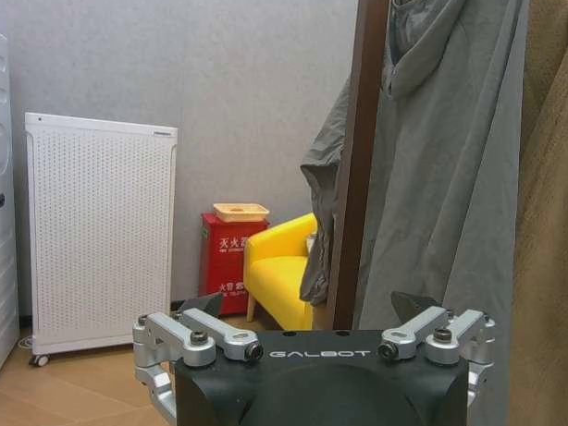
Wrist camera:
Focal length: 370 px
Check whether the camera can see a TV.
no
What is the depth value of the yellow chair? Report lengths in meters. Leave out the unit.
1.77
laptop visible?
no
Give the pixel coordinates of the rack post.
[357, 155]
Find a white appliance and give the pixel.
[98, 229]
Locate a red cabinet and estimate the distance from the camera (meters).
[228, 261], 2.08 m
